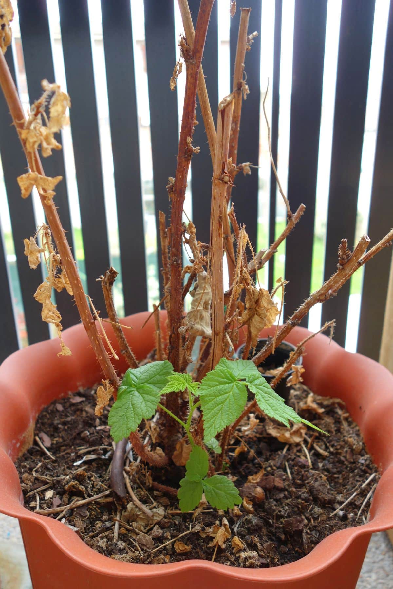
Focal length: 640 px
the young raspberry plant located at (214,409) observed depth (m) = 0.48
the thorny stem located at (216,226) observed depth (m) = 0.51
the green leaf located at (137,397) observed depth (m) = 0.51
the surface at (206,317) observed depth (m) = 0.57
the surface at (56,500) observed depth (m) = 0.61
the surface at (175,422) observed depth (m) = 0.64
